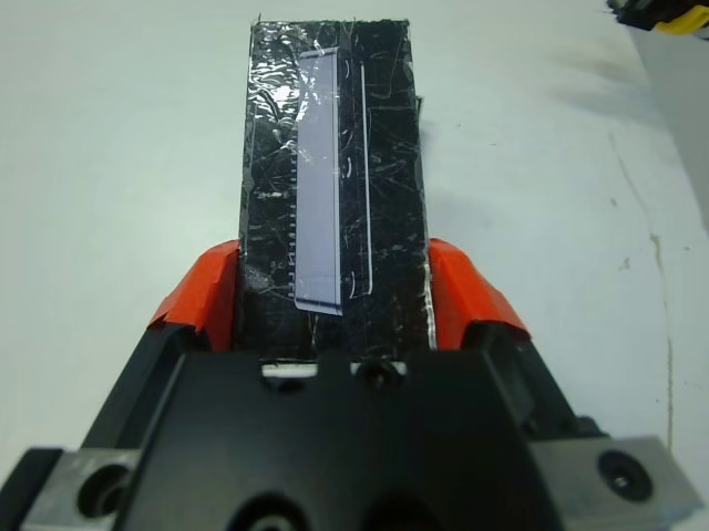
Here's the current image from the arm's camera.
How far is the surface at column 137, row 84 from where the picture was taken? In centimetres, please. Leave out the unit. 24.6
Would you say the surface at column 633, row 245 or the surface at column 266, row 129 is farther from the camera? surface at column 633, row 245
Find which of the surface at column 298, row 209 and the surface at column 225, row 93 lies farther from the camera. surface at column 225, row 93
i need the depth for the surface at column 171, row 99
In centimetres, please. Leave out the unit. 24.1
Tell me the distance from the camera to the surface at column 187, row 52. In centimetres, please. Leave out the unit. 27.0
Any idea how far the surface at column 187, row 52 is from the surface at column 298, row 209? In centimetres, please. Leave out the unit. 25.0
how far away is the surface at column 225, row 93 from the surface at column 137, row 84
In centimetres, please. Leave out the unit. 6.5
